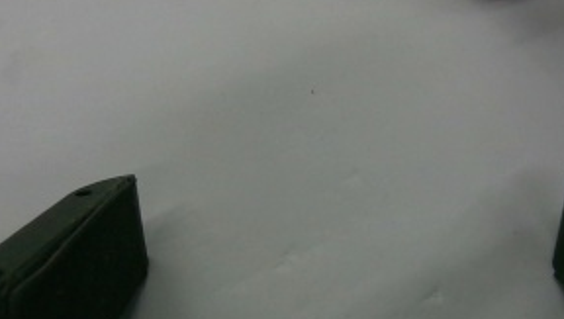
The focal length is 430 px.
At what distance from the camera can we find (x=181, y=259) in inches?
3.81

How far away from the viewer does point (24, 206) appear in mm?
105

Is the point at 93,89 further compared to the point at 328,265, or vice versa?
the point at 93,89

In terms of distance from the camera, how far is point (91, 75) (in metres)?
0.122

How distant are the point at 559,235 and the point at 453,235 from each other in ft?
0.070

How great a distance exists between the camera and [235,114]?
0.372 feet

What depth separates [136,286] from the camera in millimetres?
92

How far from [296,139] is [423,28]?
0.054m

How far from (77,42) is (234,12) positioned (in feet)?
0.153

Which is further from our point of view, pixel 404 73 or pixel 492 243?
pixel 404 73

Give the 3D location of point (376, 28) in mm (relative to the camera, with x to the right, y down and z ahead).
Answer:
(29, -39, 125)

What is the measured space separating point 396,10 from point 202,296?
9.8cm

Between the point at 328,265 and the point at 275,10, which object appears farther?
the point at 275,10

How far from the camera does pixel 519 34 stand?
122 millimetres

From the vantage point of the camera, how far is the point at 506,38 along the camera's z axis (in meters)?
0.121

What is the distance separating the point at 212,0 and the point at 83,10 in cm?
4.0

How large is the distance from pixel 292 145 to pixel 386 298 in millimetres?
43

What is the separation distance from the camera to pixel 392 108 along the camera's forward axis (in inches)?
4.40

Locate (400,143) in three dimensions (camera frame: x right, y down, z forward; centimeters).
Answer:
(3.0, -0.4, 10.7)

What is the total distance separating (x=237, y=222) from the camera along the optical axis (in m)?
0.100

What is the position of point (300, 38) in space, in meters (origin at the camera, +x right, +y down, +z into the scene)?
(0.006, -0.036, 0.125)
